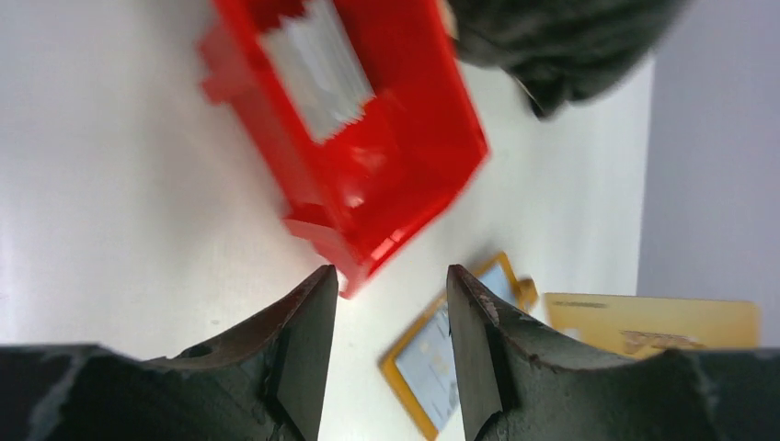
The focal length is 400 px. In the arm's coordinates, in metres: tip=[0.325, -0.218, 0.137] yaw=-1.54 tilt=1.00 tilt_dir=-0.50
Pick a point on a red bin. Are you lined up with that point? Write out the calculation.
Red bin: pixel (369, 184)
Going straight down, the gripper lands at: (266, 241)
Error right in the picture ≈ 0.076 m
Error up in the picture ≈ 0.037 m
Picture right, in the arm's axes = (cos(yaw), sin(yaw)) = (cos(-1.54), sin(-1.54)) = (0.031, -1.000)
Picture up, in the arm's axes = (-sin(yaw), cos(yaw)) = (1.000, 0.031)
Move = error right × picture right + error up × picture up = 0.076 × (0.031, -1.000) + 0.037 × (1.000, 0.031) = (0.039, -0.075) m
Target = tip + move = (0.325, -0.218) + (0.039, -0.075) = (0.364, -0.293) m
Length of the move = √(0.039² + (-0.075)²) = 0.085 m
Lined up (within 0.02 m)? 0.085 ≥ 0.02, so no
